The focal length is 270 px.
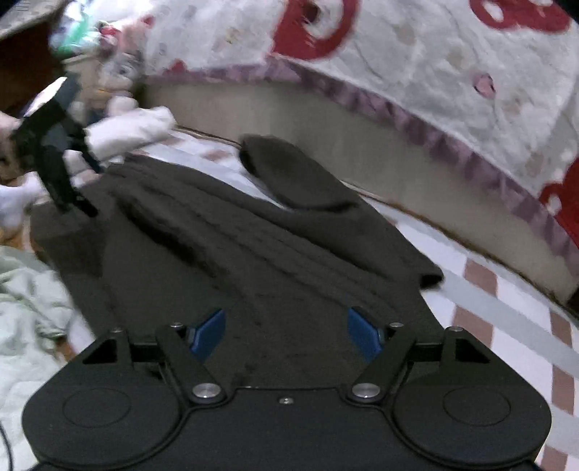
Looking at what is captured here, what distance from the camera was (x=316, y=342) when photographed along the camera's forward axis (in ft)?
0.84

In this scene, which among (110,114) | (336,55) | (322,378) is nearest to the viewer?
(322,378)

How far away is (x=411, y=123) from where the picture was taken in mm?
380

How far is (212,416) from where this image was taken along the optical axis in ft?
0.16

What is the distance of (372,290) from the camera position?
11.85 inches

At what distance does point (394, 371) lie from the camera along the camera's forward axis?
0.06 metres

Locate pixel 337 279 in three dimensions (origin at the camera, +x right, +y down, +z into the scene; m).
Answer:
(0.060, 0.035, 0.312)

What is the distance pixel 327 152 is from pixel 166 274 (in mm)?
401

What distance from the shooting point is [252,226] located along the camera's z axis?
1.237 feet

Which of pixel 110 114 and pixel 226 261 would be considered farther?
pixel 110 114

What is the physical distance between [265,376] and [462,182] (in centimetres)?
41.9

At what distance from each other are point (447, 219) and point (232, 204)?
38.1cm

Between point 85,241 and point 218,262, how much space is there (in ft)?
0.74

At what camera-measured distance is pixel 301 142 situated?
56.3 cm

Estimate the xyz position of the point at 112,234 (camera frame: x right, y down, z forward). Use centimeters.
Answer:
(-25.4, -2.2, 33.7)

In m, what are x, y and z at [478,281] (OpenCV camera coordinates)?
(0.299, 0.049, 0.338)

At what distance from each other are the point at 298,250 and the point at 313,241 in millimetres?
26

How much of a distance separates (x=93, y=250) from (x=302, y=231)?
30.0cm

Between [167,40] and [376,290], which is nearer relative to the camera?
[376,290]

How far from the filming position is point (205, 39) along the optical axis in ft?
1.84

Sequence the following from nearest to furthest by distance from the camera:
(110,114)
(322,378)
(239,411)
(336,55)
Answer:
1. (239,411)
2. (322,378)
3. (336,55)
4. (110,114)

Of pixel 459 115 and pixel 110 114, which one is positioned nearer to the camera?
pixel 459 115

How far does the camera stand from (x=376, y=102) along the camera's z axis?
403mm
